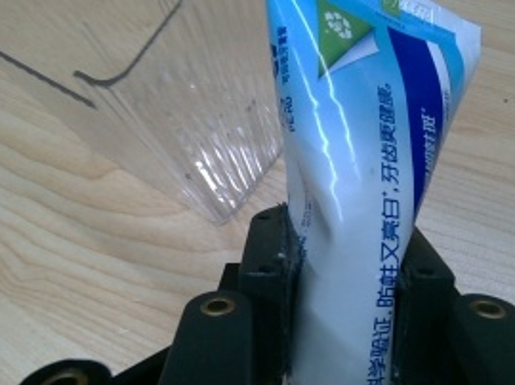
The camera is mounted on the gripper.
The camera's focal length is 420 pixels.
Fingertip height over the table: 7.5 cm
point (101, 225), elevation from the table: 0.0 cm
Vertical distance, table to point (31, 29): 6.4 cm
